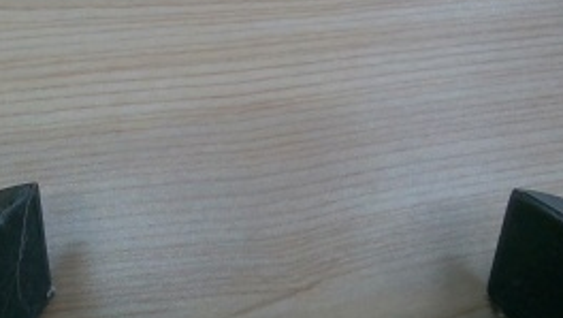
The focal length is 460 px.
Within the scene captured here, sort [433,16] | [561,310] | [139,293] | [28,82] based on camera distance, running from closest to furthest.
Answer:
[561,310] < [139,293] < [28,82] < [433,16]

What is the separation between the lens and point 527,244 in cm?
8.0

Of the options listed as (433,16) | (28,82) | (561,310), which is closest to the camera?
(561,310)

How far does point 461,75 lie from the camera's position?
130 millimetres

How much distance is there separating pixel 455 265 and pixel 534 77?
59 millimetres

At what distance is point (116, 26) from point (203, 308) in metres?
0.081

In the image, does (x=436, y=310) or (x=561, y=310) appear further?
(x=436, y=310)

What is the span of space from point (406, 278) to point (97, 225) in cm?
6.9

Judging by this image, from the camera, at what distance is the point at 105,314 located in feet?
0.300

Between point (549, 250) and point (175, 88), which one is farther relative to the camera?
point (175, 88)

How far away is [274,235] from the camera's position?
0.103 meters

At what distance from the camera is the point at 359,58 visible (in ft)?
0.423

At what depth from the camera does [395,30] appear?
13.5 centimetres

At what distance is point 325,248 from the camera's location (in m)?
0.103

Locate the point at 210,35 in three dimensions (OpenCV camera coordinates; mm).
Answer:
(-20, -34, 128)

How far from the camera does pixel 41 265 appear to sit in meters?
0.079

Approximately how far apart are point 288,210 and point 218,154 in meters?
0.022

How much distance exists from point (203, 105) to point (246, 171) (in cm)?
2.1

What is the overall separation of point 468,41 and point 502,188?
4.4cm

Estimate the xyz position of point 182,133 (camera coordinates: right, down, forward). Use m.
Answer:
(-0.025, -0.006, 0.113)

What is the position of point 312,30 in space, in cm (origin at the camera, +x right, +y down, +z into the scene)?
(0.8, -3.5, 13.2)

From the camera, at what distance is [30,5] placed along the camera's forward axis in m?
0.127

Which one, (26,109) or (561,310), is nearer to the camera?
(561,310)
